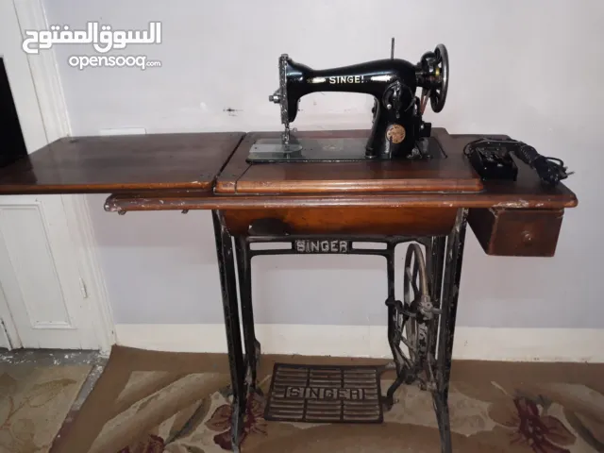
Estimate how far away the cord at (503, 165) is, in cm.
101.6
